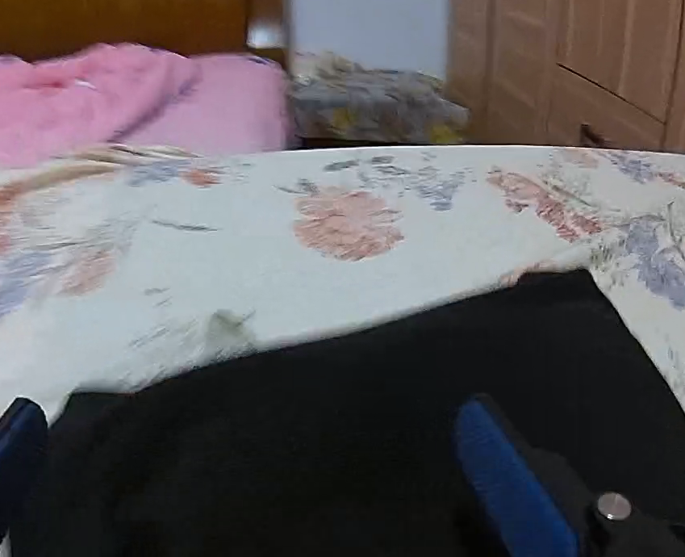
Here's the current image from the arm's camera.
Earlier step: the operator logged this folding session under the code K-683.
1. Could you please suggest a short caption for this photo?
Dark fabric in a bedroom
2. How far back from the lens is the point at (562, 490)?
Looks like 7.9cm.
3. Does the camera see the point at (337, 541) from a shorter distance than the floral sheet at (256, 233)? Reply YES or NO.
YES.
4. Could you figure out which of the point at (184, 338) and the point at (280, 513) is farther away?
The point at (184, 338) sits farther back.
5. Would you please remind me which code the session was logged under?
K-683
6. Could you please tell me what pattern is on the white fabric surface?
Multicoloured floral print
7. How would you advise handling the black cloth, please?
Grip it gently by an edge or corner and lift it slowly so it doesn't bunch up.
